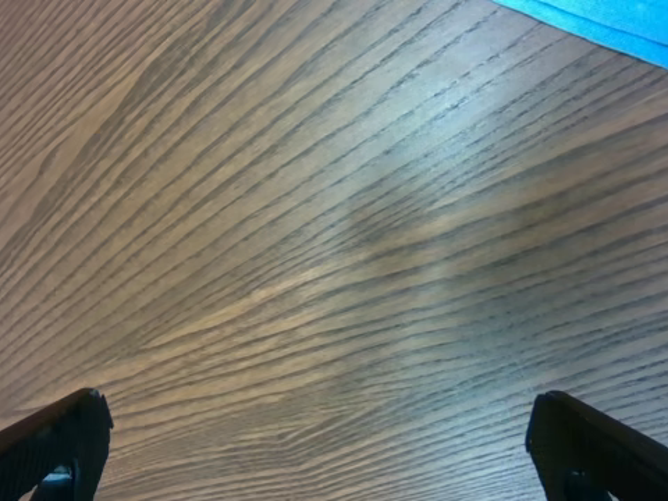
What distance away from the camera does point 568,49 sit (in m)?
0.157

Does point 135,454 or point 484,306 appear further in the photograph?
point 135,454

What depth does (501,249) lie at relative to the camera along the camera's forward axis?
180mm

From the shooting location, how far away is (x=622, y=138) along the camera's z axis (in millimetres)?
159

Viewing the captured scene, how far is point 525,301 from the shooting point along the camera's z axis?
7.15 inches

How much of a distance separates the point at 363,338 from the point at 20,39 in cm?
23.7

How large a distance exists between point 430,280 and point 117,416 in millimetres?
214

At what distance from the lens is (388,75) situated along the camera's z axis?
178mm

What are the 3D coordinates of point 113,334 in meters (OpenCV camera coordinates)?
(-0.129, 0.049, 0.260)

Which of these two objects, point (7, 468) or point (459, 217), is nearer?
point (7, 468)

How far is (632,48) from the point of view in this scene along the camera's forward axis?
0.150 metres

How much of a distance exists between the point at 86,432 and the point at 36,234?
22.2 cm

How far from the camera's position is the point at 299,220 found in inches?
8.05

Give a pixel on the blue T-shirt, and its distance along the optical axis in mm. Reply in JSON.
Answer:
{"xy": [657, 21], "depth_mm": 145}

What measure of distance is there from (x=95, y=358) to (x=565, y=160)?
27.1 cm

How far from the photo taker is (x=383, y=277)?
0.198m

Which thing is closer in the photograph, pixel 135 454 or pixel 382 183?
pixel 382 183

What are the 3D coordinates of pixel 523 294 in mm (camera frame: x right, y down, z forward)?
(75, 17, 181)
